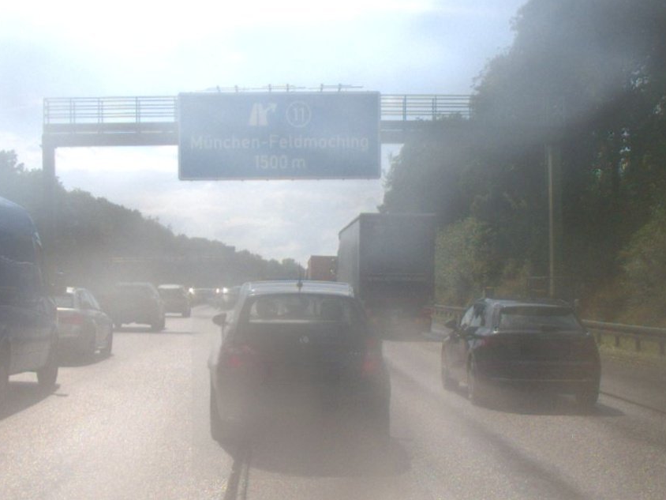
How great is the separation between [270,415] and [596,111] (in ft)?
165

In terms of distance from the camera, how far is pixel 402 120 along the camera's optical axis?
50863 millimetres

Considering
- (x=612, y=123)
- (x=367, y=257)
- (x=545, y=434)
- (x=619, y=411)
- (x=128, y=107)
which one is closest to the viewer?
(x=545, y=434)

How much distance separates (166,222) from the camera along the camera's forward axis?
50.2 metres

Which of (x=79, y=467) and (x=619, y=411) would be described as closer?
(x=79, y=467)

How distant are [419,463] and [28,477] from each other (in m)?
3.49

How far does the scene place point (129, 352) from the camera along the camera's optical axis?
29351 mm

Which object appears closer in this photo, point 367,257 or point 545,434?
point 545,434

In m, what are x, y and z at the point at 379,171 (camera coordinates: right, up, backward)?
(1.83, 2.97, -50.59)

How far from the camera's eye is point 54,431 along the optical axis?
13158 millimetres

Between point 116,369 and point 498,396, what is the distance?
29.6 ft

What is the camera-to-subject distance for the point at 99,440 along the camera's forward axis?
42.2 ft

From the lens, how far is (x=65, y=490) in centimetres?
964

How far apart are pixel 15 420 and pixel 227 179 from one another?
36186 mm

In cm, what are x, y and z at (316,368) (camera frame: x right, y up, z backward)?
(-16, -103, -1160)

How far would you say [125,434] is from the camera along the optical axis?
13196 mm

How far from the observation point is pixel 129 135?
166 ft

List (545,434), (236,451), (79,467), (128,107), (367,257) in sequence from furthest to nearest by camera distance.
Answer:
(128,107) > (367,257) > (545,434) > (236,451) > (79,467)

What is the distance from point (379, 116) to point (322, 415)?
39737 millimetres

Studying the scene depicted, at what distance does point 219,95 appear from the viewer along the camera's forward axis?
50472 millimetres

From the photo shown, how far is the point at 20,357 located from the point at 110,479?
7311 mm

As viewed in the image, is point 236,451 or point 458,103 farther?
point 458,103

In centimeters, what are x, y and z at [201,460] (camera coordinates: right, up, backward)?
(-119, -182, -1150)
